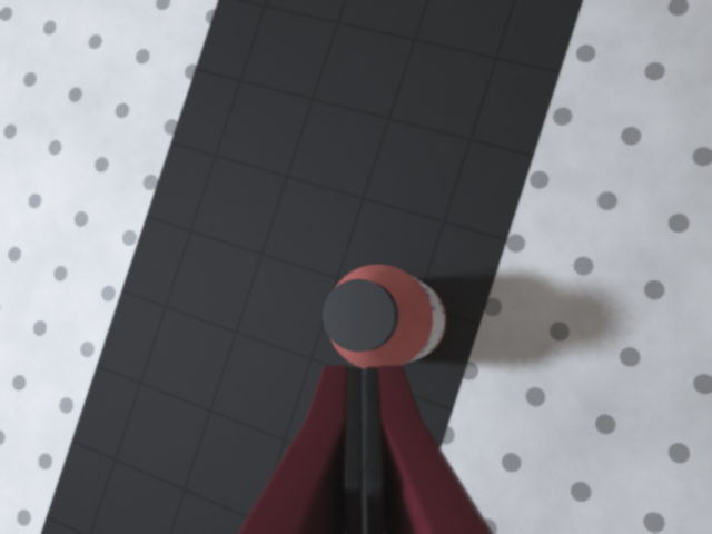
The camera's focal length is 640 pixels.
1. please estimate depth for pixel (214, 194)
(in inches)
Looks like 17.3in.
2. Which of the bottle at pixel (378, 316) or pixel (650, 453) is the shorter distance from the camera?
The bottle at pixel (378, 316) is the nearer one.
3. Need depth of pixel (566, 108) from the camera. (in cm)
Around 39.4cm.
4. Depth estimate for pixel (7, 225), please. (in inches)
Approximately 18.6in.
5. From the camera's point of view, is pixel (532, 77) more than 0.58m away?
No.
